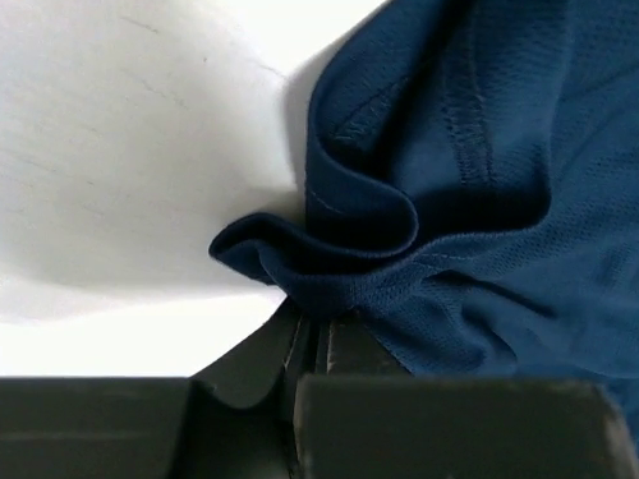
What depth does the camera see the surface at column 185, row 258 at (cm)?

13.2

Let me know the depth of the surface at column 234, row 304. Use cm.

15.5

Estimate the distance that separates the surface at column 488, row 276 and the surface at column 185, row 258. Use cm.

8.5

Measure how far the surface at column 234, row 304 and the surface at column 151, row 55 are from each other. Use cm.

8.7

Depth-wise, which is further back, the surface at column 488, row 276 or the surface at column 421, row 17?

surface at column 488, row 276

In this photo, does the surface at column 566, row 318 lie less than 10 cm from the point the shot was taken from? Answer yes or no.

No.

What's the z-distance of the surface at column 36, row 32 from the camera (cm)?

7.8

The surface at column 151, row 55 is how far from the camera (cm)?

8.4

